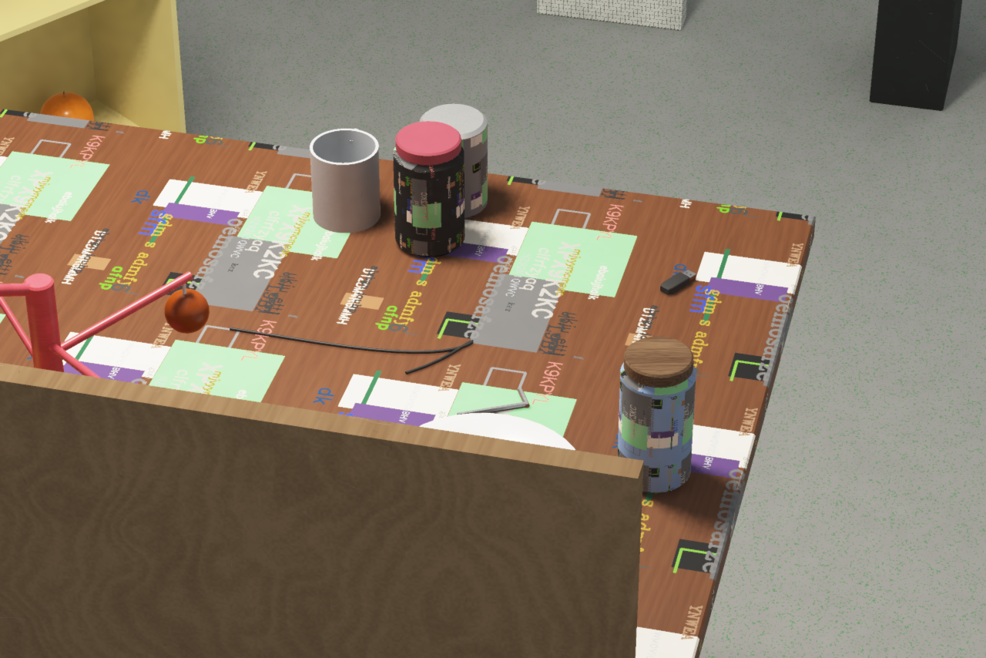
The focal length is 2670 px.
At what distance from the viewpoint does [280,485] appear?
6.079 feet

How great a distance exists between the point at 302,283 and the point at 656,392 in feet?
1.703

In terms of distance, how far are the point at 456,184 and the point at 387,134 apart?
193.2 cm

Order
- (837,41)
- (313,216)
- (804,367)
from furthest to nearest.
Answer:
1. (837,41)
2. (804,367)
3. (313,216)

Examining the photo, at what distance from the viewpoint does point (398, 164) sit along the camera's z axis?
282.5 cm

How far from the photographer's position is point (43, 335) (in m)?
2.436

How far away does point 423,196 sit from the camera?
282.9 centimetres

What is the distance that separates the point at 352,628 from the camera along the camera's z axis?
191.4cm

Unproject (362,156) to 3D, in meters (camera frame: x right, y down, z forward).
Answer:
(-0.144, -0.191, 2.941)

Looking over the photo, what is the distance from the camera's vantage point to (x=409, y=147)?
2.813 meters

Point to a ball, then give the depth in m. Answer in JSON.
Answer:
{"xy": [186, 311], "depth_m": 2.527}

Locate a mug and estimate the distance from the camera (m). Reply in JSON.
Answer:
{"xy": [345, 180], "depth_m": 2.881}

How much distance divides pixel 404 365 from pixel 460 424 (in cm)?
13.2

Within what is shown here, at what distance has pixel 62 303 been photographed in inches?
110.67

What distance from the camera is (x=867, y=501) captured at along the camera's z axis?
3910 mm

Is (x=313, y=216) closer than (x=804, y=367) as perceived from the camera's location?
Yes

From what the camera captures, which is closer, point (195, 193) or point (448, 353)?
point (448, 353)

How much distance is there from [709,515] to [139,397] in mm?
825

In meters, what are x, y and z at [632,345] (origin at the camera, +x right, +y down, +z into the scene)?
(0.131, 0.016, 2.506)
